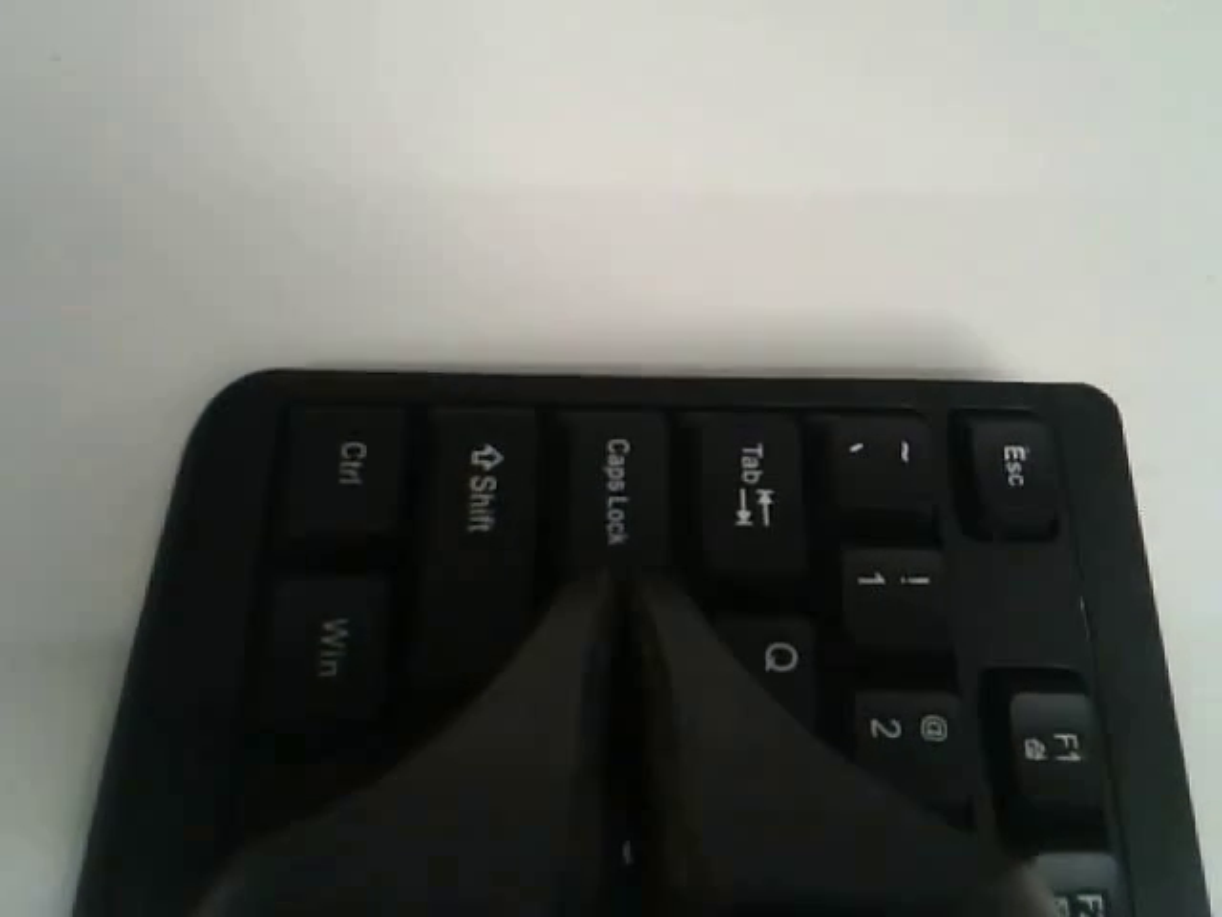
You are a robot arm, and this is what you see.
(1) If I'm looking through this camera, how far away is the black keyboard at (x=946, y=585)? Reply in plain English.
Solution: 12.9 cm from the camera.
